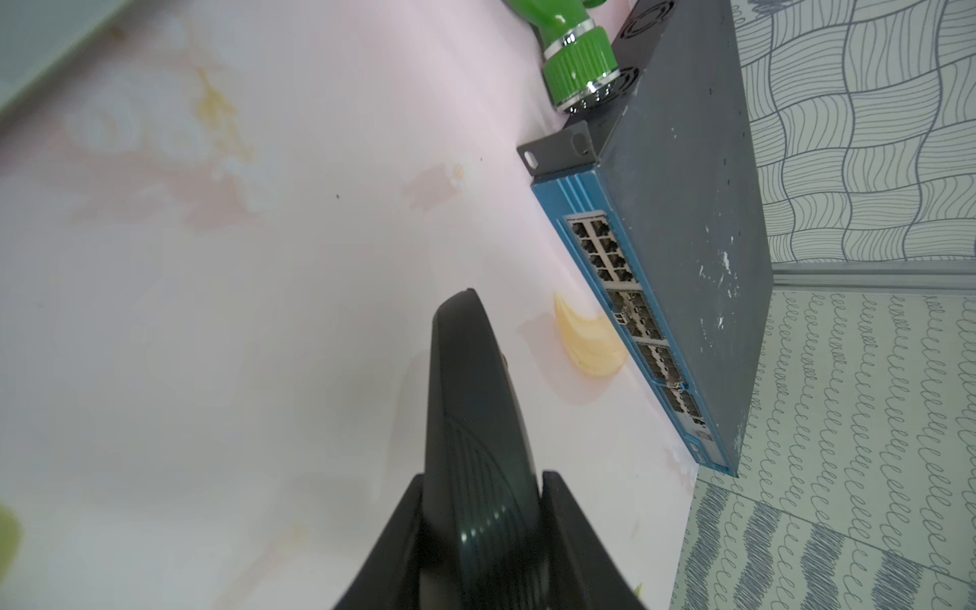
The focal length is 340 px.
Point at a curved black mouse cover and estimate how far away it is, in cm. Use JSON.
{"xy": [483, 560], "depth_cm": 6.8}
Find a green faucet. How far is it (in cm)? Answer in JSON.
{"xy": [581, 70], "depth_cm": 18.8}
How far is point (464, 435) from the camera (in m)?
0.080
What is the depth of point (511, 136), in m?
0.194
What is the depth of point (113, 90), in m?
0.091
